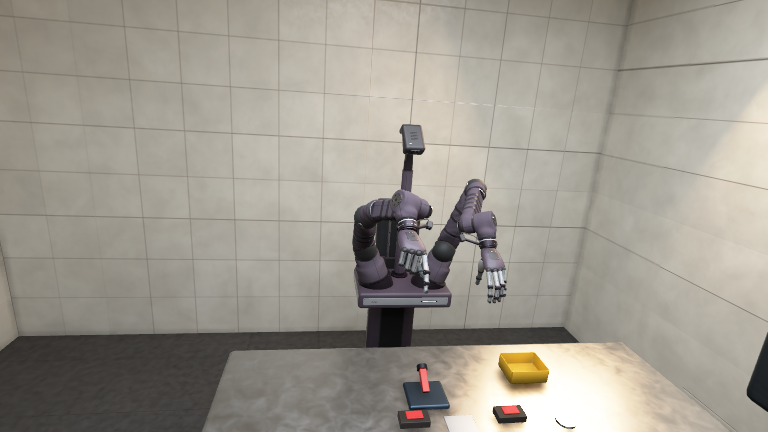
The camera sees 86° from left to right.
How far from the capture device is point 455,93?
9.401 ft

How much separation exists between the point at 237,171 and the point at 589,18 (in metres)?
2.649

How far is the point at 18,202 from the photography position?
2669 mm

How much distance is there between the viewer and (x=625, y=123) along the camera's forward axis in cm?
289.7

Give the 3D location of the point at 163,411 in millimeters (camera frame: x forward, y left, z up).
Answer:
(2338, 1254, -1112)

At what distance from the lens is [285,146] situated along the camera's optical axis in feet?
9.204

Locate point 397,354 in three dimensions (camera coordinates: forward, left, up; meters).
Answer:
(1.533, -0.050, -0.517)

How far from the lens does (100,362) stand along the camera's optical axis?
2705mm

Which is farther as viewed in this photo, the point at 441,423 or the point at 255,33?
the point at 255,33

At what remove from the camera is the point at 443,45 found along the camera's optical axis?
2.764 m

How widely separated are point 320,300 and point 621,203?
231.0 cm

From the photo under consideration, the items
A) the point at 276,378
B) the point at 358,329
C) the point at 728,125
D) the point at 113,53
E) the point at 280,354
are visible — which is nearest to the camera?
the point at 276,378

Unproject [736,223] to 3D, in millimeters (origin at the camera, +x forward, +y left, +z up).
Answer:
(2107, -1807, -38)

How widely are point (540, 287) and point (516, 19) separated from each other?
2.064 meters

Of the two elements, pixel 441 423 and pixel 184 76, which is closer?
pixel 441 423

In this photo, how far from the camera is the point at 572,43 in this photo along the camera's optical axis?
2881 mm

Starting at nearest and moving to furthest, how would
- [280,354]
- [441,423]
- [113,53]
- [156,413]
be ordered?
[441,423] < [280,354] < [156,413] < [113,53]

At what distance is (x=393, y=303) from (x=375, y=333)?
17.87 inches

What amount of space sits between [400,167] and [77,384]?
8.050 feet

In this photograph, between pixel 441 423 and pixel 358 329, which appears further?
pixel 358 329

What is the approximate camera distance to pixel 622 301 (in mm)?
2882

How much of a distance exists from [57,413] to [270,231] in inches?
61.09

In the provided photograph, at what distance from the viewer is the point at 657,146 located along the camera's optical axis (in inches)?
102.98
